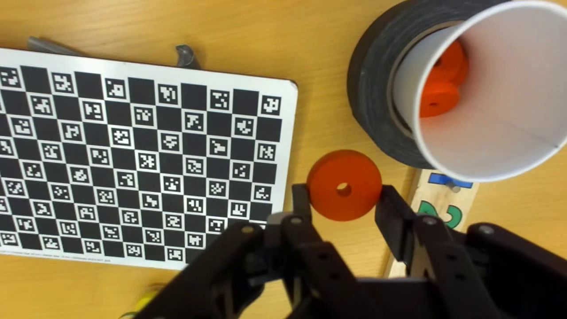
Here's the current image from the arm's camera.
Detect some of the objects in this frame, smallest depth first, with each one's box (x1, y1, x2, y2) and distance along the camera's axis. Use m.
1. white cup: [393, 1, 567, 182]; 0.203 m
2. black tape roll: [347, 0, 508, 168]; 0.213 m
3. black white calibration board: [0, 49, 297, 269]; 0.276 m
4. wooden block: [384, 170, 479, 278]; 0.288 m

